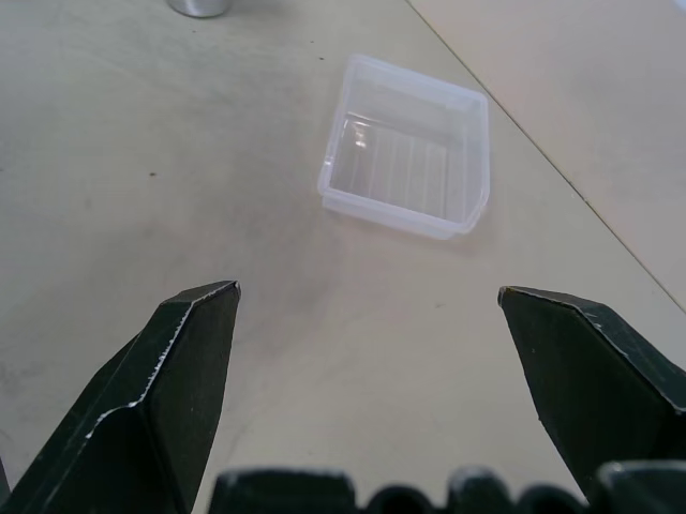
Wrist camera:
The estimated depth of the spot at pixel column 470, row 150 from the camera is 0.32 metres.
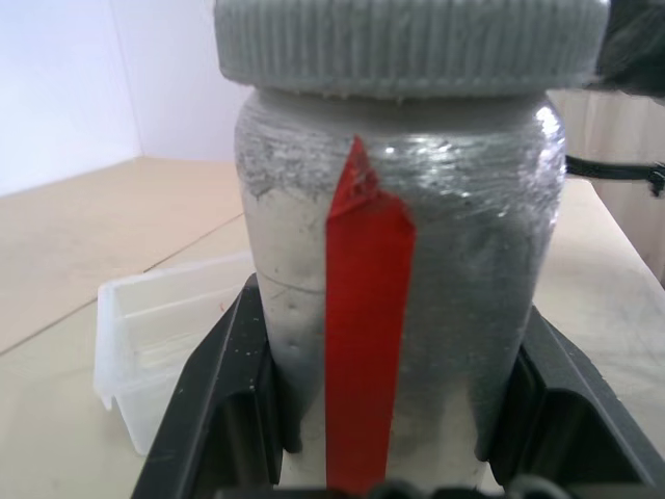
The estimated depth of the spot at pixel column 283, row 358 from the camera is 0.06 metres.
